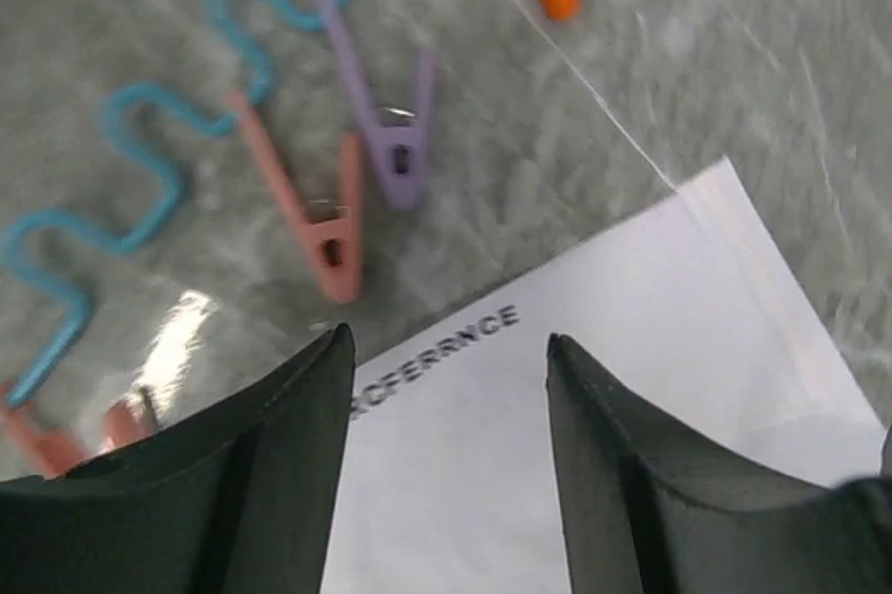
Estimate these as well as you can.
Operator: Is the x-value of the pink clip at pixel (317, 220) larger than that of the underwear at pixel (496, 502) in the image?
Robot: no
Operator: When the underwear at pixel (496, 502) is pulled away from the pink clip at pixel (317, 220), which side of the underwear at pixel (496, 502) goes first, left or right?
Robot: right
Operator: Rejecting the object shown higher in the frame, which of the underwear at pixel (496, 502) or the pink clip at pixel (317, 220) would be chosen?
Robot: the underwear
